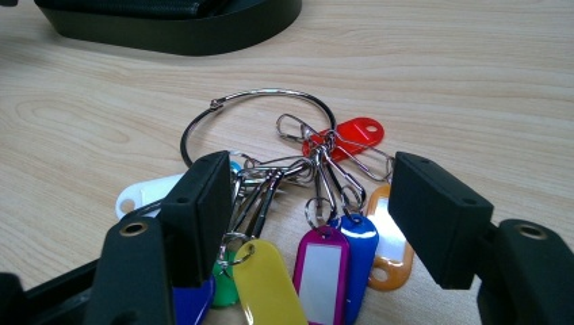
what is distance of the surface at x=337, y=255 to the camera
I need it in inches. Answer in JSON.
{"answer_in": 4.5}

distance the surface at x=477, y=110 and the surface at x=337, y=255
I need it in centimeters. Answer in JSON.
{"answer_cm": 12.3}

